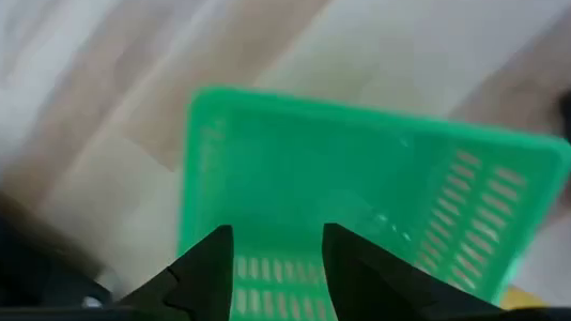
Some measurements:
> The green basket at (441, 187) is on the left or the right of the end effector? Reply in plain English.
Relative to the end effector, the green basket at (441, 187) falls on the right.
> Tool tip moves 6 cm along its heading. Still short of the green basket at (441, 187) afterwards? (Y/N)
Y
